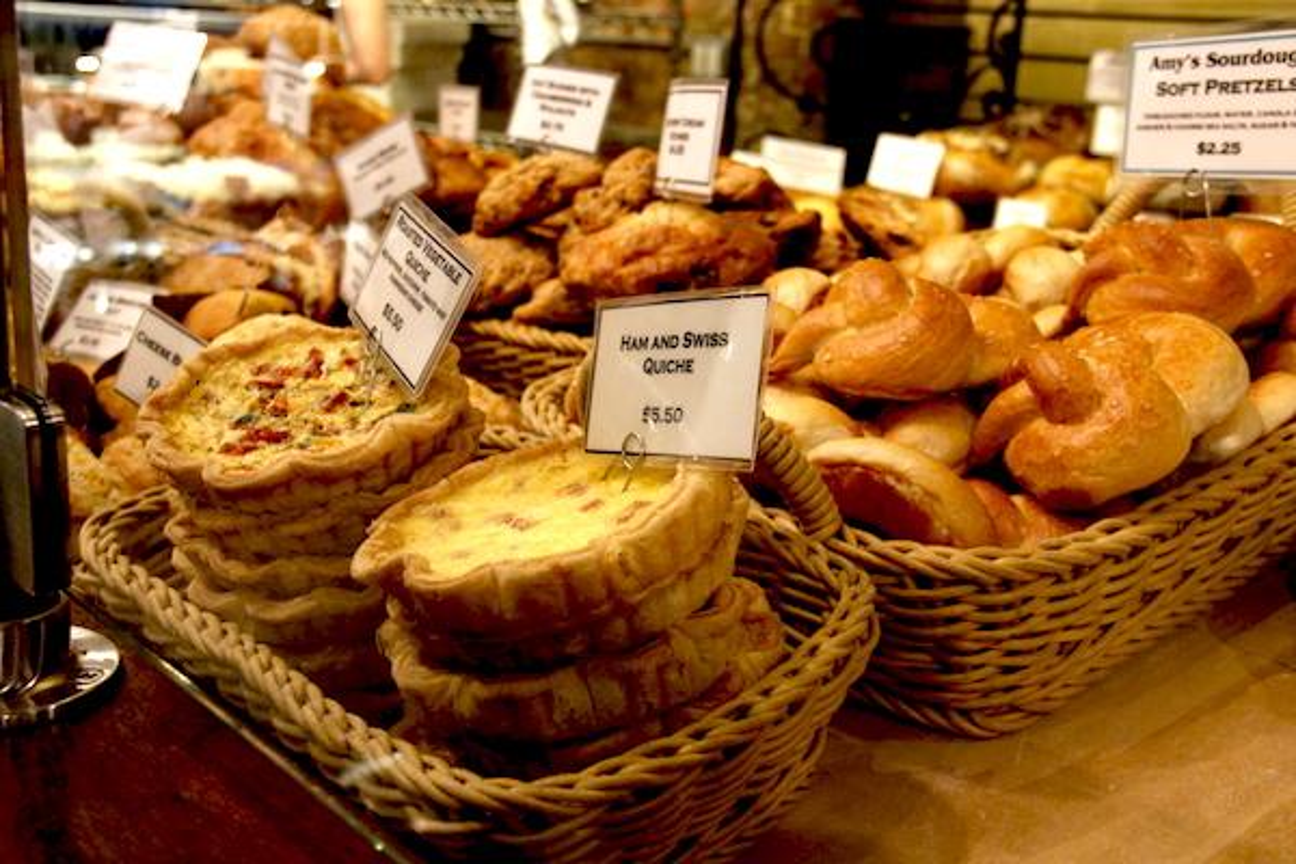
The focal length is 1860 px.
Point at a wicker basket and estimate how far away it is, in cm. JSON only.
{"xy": [547, 811], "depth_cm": 60.4}
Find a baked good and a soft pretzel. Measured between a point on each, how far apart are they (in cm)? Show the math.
Baked good: pixel (538, 538), depth ≈ 66.9 cm
Soft pretzel: pixel (880, 335), depth ≈ 86.6 cm
Difference across the image ≈ 16.9 cm
Depth difference = 86.6 - 66.9 = 19.7 cm
Total distance = sqrt(difference across the image^2 + depth difference^2) = sqrt(16.9^2 + 19.7^2) = 26.0 cm
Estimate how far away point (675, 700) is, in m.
0.653
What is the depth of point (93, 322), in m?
1.124
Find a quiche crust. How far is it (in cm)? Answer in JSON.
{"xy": [577, 679], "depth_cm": 64.1}
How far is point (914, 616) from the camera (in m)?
0.769
